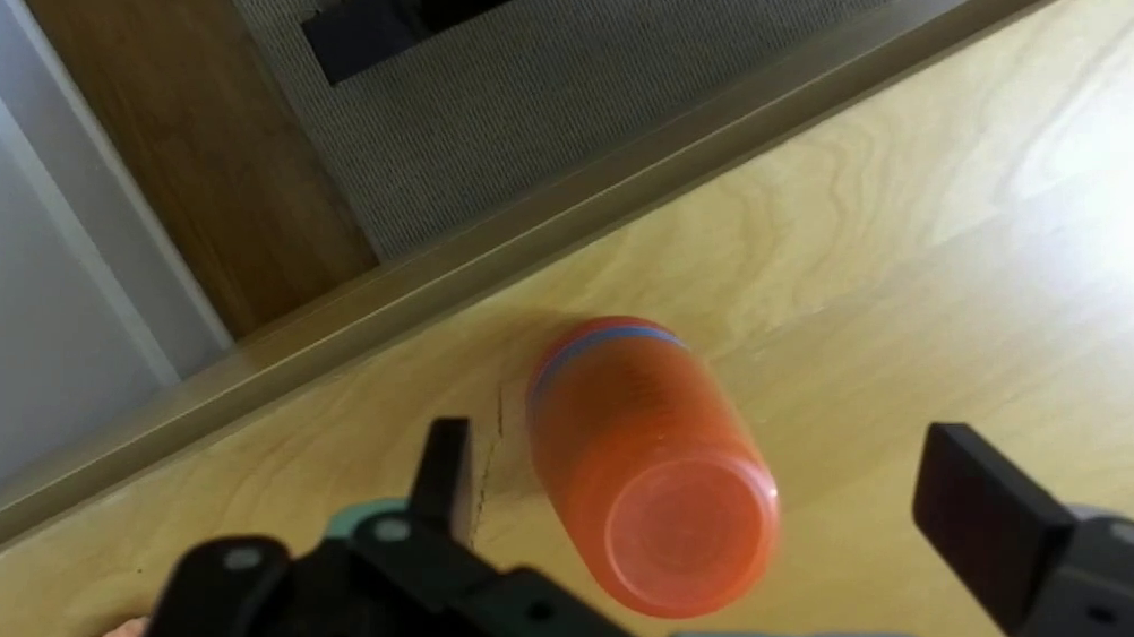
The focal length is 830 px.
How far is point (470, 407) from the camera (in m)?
0.341
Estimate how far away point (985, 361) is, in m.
0.348
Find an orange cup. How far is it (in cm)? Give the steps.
Location: (656, 484)
Edge pixels: (559, 518), (737, 417)
Span in pixels = √((737 − 559)² + (518 − 417)²) = 205 px
Actual span ≈ 6.2 cm
Depth = focal length × actual span / span in pixels = 830 × 6.2 / 205 = 25.1 cm
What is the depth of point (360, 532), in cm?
11.3
